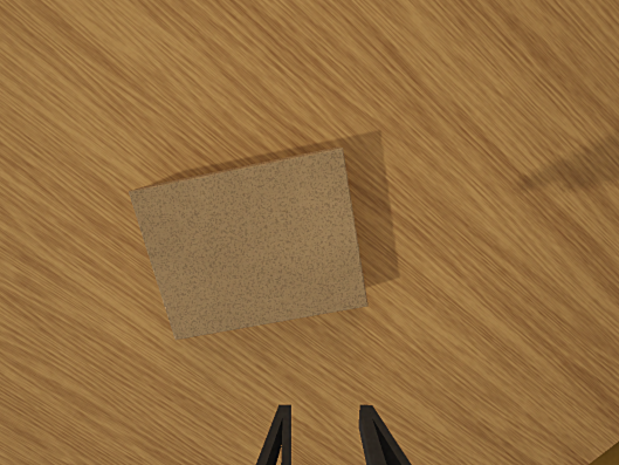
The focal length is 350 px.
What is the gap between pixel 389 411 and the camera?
266mm

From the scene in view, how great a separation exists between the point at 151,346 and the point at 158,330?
0.014 metres

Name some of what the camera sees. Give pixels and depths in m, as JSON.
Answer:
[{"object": "box", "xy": [253, 244], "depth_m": 0.202}]

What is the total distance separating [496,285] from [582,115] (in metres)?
0.115

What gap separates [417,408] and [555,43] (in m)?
0.254

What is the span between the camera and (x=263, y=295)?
21.0cm

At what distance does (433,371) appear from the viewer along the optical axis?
259mm

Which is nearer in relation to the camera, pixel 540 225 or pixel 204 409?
pixel 540 225

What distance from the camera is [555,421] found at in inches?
10.80

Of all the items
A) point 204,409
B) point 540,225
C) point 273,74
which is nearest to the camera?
point 273,74

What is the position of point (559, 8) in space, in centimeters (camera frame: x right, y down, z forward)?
(13.9, -12.5, 20.1)

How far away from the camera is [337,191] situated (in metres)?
0.196

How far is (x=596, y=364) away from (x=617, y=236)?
0.315ft

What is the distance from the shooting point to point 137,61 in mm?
197

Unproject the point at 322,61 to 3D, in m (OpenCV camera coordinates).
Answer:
(0.007, -0.100, 0.202)

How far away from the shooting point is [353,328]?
0.247m

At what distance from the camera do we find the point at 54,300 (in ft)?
0.762

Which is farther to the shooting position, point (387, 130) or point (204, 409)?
point (204, 409)
